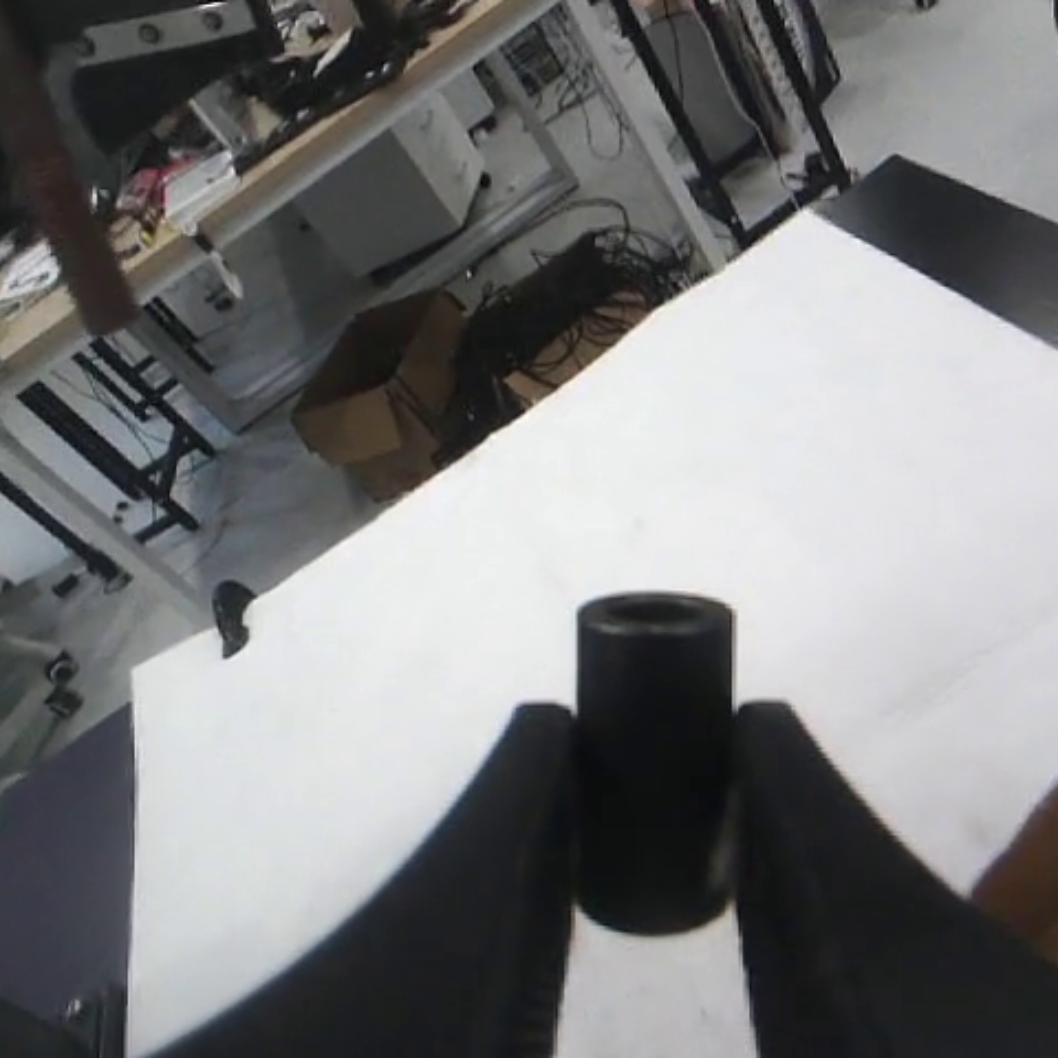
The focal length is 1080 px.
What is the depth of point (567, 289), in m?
2.094
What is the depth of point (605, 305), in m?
2.007
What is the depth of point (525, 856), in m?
0.084
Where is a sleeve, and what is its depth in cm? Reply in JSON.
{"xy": [655, 664], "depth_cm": 10.9}
